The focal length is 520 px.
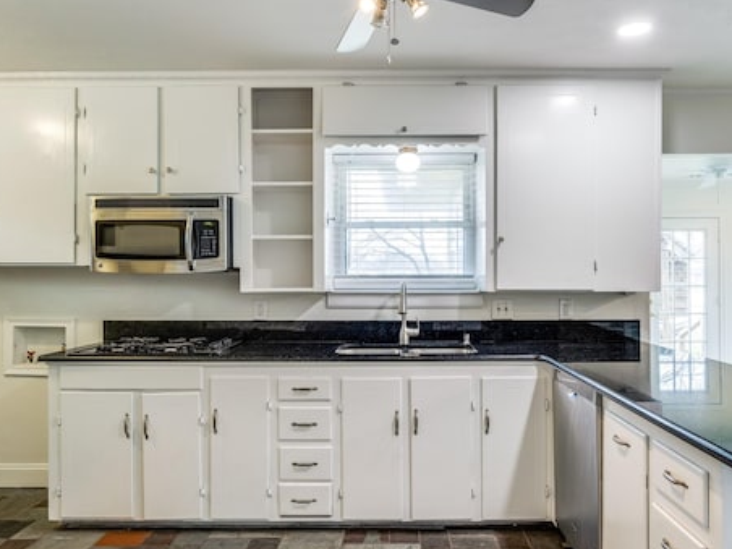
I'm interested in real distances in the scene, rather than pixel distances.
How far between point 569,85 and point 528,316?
4.59 feet

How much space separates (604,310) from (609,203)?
2.33 feet

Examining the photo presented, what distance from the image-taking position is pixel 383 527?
2.68 metres

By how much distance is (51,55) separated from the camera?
2.92 metres

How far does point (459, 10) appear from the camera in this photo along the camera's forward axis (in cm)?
229

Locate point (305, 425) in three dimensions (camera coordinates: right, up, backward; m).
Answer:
(-0.30, -0.77, -2.69)

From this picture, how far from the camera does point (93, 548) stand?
2629 millimetres

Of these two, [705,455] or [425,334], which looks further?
[425,334]

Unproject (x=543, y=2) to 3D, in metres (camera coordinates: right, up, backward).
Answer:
(0.77, 1.17, -2.20)

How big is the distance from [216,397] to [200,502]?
54 centimetres

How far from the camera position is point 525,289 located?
117 inches

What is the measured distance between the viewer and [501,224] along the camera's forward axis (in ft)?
9.71

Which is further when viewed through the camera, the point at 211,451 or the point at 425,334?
the point at 425,334

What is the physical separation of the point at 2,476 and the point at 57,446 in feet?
3.38

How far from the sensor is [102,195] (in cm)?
307

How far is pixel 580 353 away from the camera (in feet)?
8.71

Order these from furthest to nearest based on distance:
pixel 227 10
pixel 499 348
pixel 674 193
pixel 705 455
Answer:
1. pixel 674 193
2. pixel 499 348
3. pixel 227 10
4. pixel 705 455

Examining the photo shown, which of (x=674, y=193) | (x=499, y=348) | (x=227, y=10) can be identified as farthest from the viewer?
(x=674, y=193)

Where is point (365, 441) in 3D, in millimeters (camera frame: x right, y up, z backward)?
(1, -855, -2668)

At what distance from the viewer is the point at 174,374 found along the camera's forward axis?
9.00 ft

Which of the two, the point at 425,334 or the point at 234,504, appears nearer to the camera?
the point at 234,504

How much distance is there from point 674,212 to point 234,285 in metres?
4.53

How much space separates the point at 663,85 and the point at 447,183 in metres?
1.45
